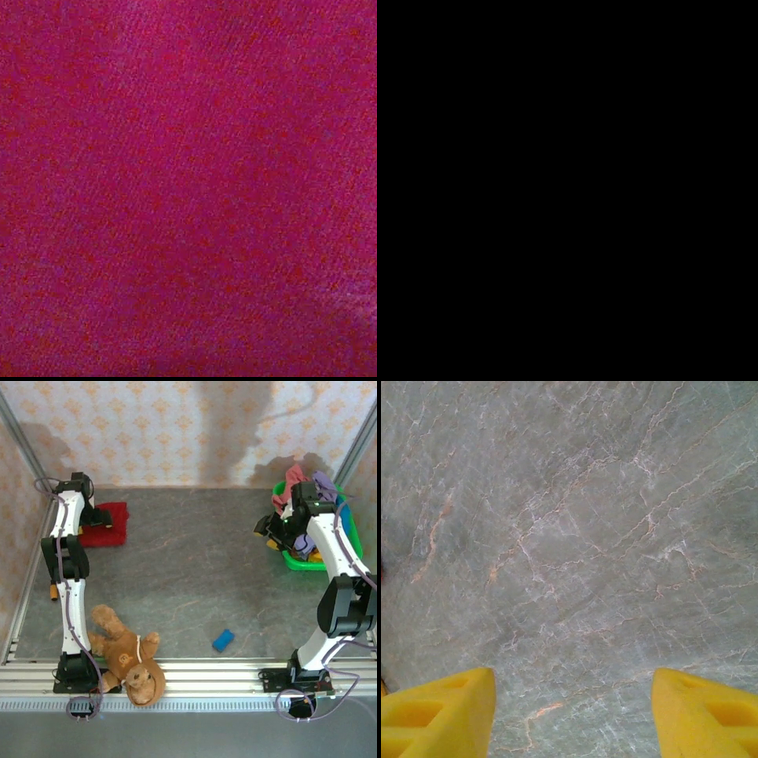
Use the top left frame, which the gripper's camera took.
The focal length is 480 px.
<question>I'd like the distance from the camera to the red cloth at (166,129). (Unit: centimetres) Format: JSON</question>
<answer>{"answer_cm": 8.2}</answer>
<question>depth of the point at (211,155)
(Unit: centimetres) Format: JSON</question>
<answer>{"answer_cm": 8.4}</answer>
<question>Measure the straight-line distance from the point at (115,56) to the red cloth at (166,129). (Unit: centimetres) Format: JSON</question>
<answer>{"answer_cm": 1.5}</answer>
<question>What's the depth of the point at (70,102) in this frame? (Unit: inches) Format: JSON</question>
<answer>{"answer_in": 3.2}</answer>
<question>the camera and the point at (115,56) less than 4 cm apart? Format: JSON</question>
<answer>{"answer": false}</answer>
